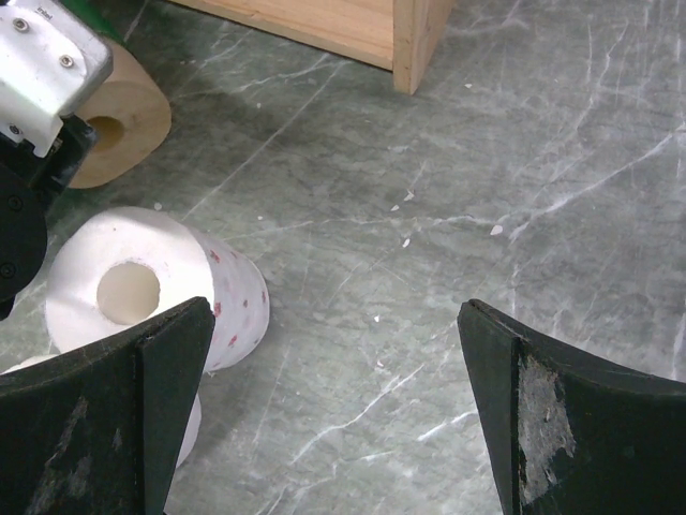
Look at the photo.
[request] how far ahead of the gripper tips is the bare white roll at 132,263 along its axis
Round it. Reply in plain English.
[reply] 0.07 metres from the fingertips.
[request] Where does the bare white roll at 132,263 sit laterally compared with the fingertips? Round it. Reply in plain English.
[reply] 0.13 metres to the left or so.
